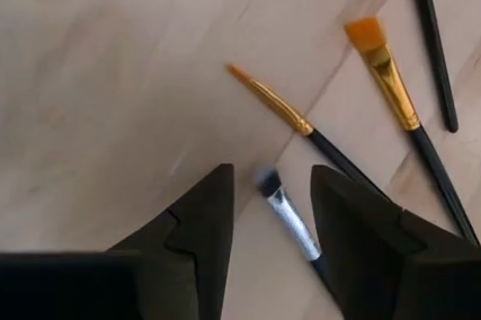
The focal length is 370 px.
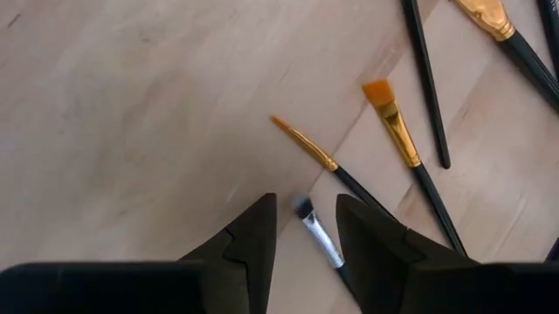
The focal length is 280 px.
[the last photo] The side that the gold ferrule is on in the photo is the right.
